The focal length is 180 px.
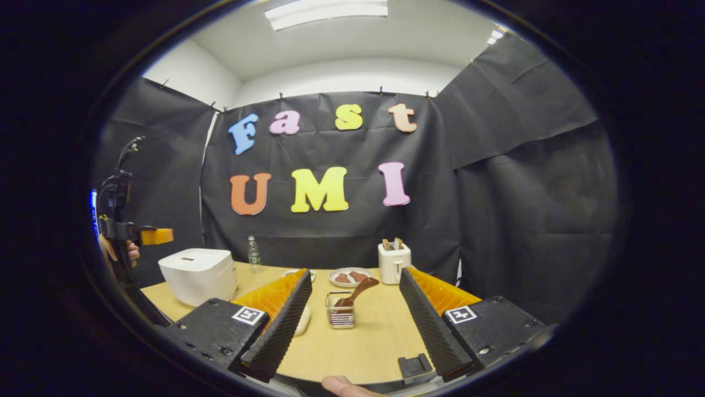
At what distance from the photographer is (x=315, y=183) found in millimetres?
1086

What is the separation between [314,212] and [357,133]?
659 mm

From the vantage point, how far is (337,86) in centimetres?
121.4

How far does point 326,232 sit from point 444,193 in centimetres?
80.1

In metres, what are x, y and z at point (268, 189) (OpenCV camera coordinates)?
(-0.559, -0.098, 1.059)

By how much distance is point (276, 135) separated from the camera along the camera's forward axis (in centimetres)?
109.3

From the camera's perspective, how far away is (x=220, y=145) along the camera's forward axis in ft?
3.35

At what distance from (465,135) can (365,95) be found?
2.715 ft

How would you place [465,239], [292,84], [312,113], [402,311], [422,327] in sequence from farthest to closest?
[292,84] > [312,113] > [465,239] > [402,311] > [422,327]

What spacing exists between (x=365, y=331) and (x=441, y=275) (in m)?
0.87

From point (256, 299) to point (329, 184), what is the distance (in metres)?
1.02

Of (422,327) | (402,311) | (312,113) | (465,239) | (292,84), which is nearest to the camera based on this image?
(422,327)

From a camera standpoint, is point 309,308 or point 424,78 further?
point 424,78

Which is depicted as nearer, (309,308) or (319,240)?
(309,308)

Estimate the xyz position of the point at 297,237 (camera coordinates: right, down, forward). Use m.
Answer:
(-0.344, 0.243, 1.020)

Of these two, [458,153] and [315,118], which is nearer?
[458,153]

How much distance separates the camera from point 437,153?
3.498 feet

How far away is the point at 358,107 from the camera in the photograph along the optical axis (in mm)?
1121

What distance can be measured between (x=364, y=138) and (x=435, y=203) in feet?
2.23

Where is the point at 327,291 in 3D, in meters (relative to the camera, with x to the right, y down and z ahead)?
(-0.102, 0.411, 0.619)

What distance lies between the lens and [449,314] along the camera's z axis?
0.06m

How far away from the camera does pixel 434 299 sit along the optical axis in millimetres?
92

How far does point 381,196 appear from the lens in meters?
1.06
